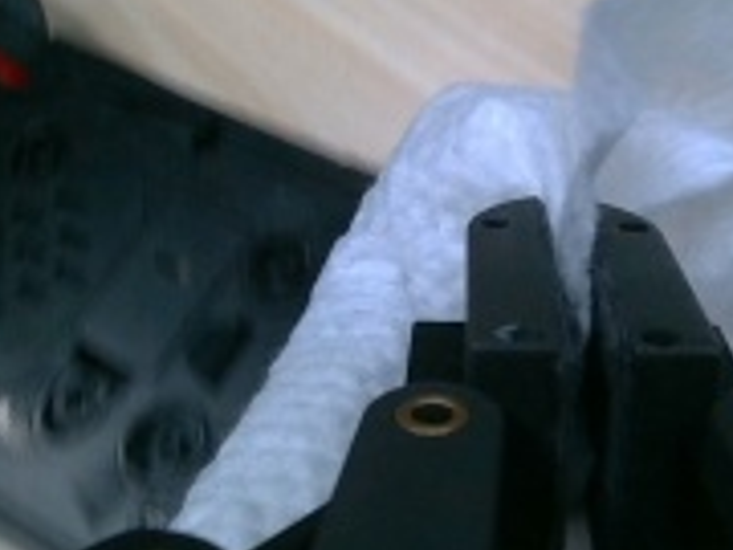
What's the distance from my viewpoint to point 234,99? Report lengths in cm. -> 18.9
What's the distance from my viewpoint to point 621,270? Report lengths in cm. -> 8.3
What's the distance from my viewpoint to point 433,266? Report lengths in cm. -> 9.9
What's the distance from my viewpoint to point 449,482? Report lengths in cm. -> 6.1
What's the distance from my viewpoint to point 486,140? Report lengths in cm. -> 9.9
